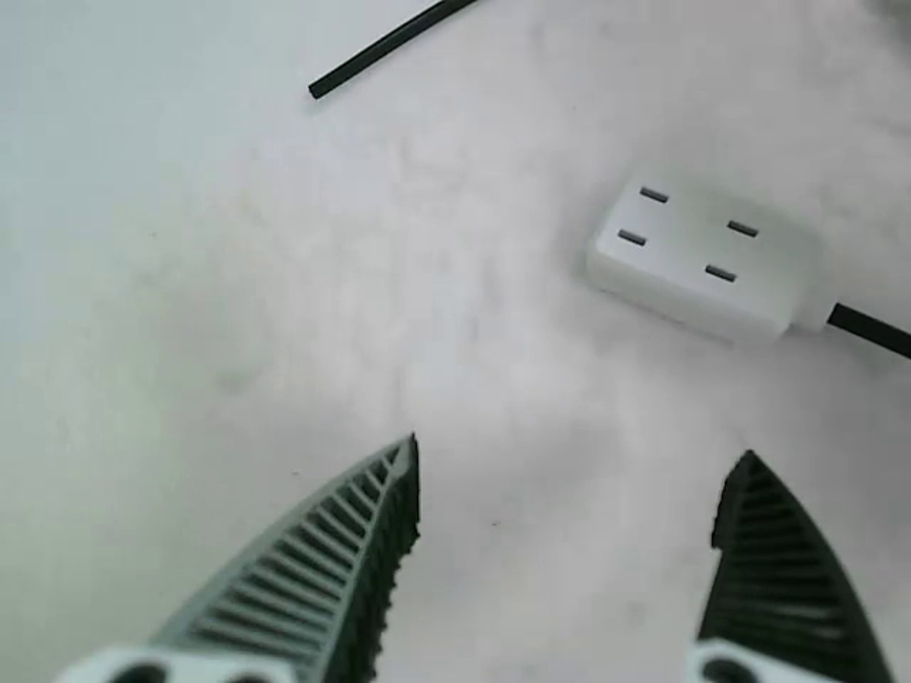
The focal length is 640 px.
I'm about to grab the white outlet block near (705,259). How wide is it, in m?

0.036

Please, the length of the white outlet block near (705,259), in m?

0.059

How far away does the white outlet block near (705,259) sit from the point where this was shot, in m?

0.164

